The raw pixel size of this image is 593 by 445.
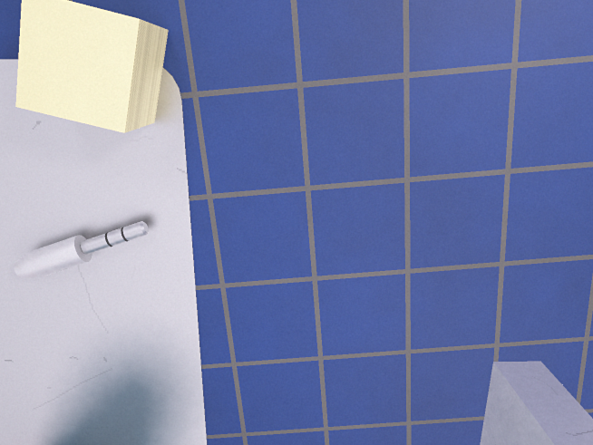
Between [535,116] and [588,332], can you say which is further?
[588,332]

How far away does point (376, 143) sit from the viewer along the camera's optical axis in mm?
196

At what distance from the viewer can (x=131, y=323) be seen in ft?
0.719

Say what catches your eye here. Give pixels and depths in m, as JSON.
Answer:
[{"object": "plug", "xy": [72, 251], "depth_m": 0.195}, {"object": "cube", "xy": [88, 63], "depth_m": 0.150}]

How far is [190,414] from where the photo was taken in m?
0.235

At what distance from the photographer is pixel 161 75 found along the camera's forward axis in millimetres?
186

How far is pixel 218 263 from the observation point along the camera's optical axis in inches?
8.33

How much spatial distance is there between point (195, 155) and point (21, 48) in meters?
0.072

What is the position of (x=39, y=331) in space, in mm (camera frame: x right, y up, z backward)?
(-124, -52, -220)

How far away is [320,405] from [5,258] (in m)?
0.166

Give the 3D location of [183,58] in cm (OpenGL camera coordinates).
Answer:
(-4.5, 6.5, -18.5)

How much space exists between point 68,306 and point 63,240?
0.037 meters

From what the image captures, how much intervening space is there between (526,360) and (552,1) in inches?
6.33

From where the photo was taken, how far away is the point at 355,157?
19.8 cm

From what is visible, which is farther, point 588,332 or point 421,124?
point 588,332

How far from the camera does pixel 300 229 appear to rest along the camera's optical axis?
207 mm

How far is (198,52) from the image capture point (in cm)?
18.4
